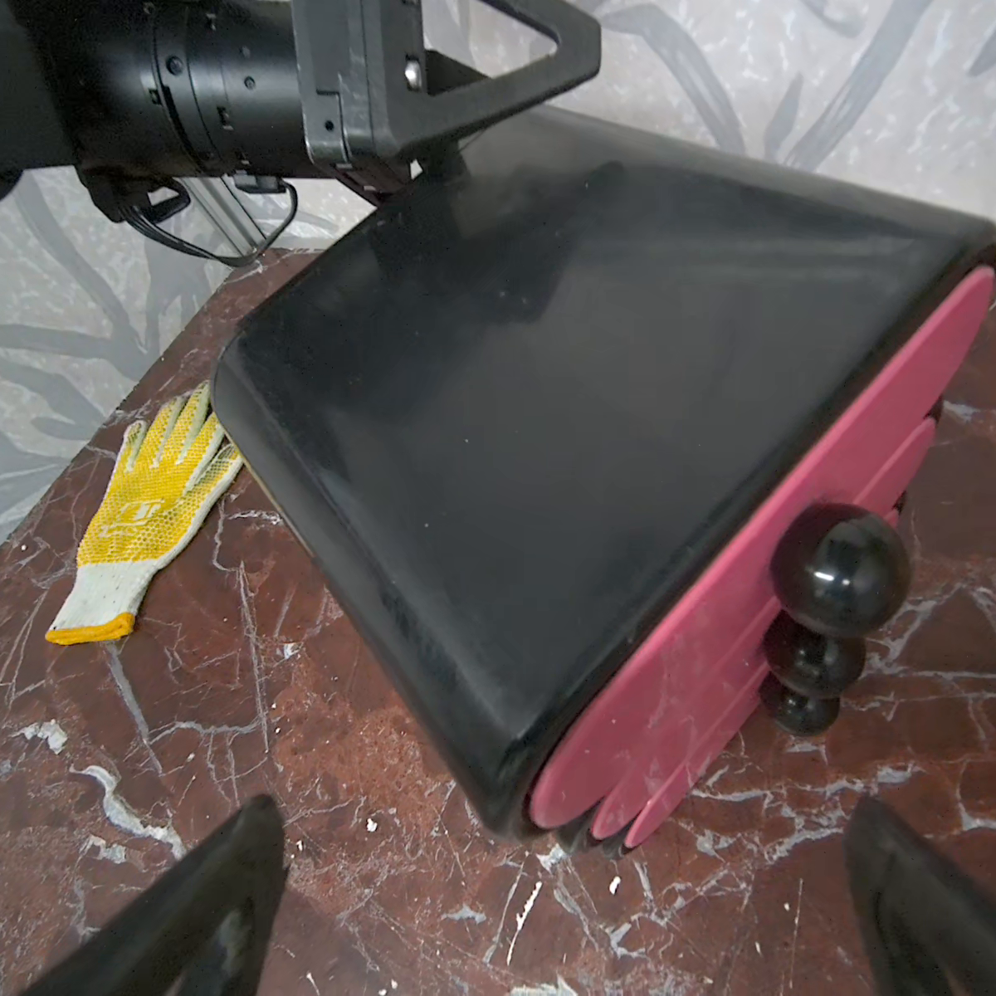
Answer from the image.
Say how far the tool tip is from the black knob near [838, 565]. Answer: 8.6 centimeters
